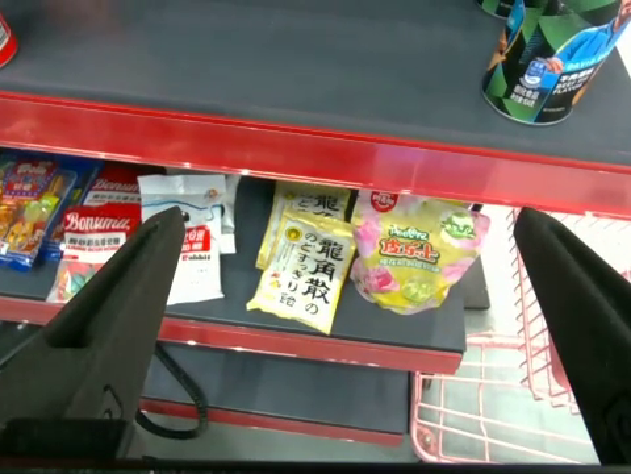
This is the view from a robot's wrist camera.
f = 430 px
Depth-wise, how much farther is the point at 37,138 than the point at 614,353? about 234 mm
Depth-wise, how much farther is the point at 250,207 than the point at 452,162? about 460 mm
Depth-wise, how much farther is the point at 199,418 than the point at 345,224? about 234 mm
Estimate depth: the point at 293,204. about 754 mm
